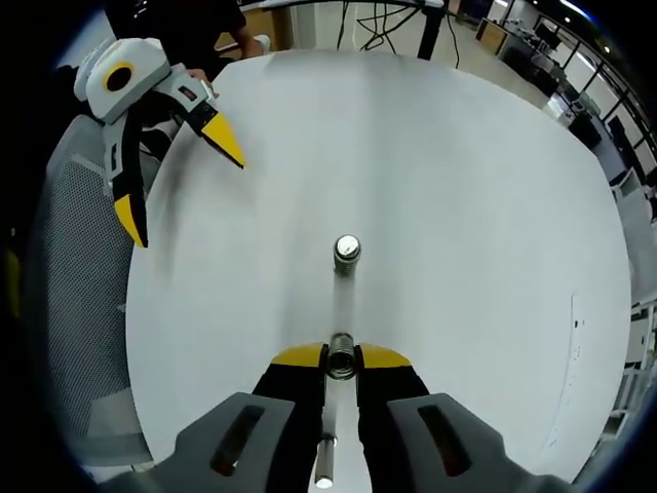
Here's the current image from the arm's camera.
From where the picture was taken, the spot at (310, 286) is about 0.168 meters away.
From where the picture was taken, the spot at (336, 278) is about 0.169 meters away.
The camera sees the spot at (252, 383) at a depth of 0.145 meters.
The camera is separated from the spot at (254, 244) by 0.177 meters.
